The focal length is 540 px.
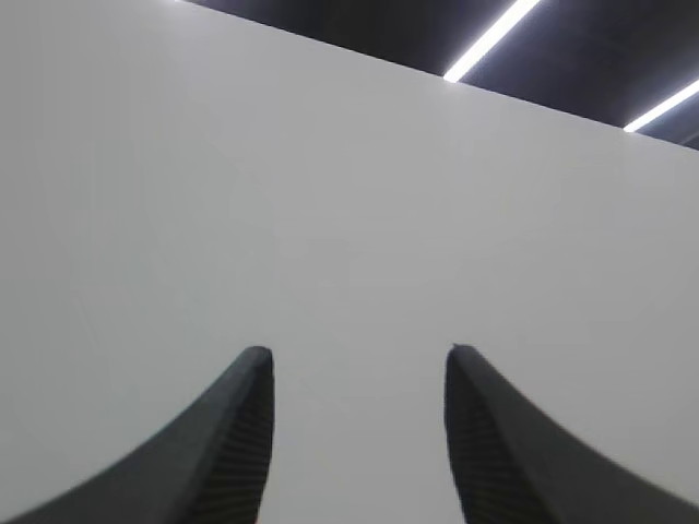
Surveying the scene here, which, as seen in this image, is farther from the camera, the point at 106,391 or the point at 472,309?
the point at 472,309

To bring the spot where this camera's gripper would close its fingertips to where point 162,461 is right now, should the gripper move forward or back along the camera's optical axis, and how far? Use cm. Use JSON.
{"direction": "back", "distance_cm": 4.5}

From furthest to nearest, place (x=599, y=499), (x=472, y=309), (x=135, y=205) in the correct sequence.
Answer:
1. (x=472, y=309)
2. (x=135, y=205)
3. (x=599, y=499)

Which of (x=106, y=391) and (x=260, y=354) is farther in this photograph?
(x=106, y=391)

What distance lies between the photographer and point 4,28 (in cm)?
64.2

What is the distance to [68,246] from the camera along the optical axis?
1.876 ft

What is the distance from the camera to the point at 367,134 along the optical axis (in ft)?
2.96

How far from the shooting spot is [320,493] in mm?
568

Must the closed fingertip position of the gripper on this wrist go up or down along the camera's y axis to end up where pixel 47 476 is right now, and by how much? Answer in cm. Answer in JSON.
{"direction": "down", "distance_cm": 17.0}

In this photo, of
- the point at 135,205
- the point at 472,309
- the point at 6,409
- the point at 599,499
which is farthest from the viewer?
the point at 472,309

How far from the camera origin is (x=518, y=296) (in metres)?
0.88

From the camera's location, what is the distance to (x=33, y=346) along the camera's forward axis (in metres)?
0.52

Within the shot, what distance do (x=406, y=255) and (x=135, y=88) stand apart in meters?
0.43

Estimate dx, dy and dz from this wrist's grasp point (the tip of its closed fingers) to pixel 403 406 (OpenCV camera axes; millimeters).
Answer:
(64, 169, 545)

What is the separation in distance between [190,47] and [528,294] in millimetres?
650

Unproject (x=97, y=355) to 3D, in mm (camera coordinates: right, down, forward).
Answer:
(-252, 111, 541)

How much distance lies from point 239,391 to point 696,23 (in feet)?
11.27

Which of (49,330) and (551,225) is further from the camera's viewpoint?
(551,225)

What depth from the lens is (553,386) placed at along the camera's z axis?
80.5 centimetres

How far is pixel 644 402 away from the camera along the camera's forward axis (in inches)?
34.85

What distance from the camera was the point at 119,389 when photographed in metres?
0.54

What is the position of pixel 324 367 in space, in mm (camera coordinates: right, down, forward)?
(-30, 148, 643)

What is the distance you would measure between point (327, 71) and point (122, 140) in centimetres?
39.9

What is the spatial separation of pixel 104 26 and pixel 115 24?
17mm

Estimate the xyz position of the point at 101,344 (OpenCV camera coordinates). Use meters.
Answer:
(-0.251, 0.102, 0.548)

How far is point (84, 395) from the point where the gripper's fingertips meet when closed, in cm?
48.6

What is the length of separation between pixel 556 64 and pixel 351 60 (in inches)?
88.18
